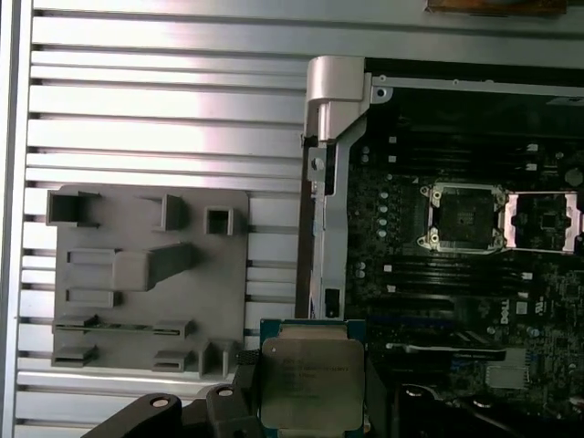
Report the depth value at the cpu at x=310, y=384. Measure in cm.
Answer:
roughly 14.9cm
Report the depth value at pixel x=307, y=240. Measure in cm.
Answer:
roughly 39.8cm
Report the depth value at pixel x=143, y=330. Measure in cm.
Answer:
roughly 39.6cm
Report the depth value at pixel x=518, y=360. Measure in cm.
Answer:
roughly 39.0cm
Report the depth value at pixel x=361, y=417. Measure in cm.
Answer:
roughly 15.0cm
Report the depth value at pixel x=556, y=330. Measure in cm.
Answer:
roughly 39.2cm
